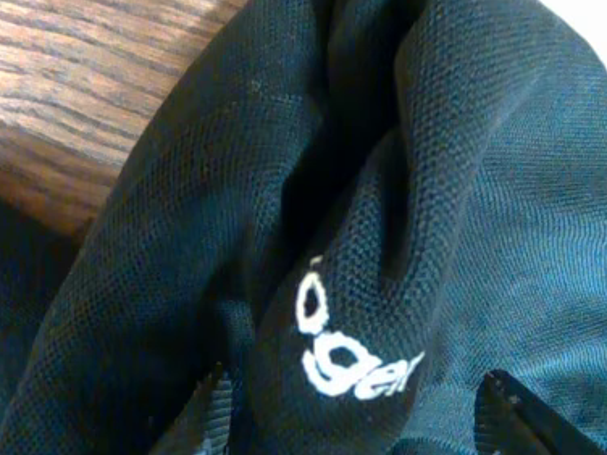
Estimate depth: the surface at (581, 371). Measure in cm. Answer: 12.8 centimetres
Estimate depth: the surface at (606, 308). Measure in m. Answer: 0.123 metres
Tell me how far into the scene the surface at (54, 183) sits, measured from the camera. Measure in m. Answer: 0.119 metres
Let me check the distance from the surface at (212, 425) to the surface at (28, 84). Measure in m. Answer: 0.078 metres
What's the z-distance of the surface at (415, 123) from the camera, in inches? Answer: 2.8 inches
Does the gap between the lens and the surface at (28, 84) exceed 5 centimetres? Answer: yes
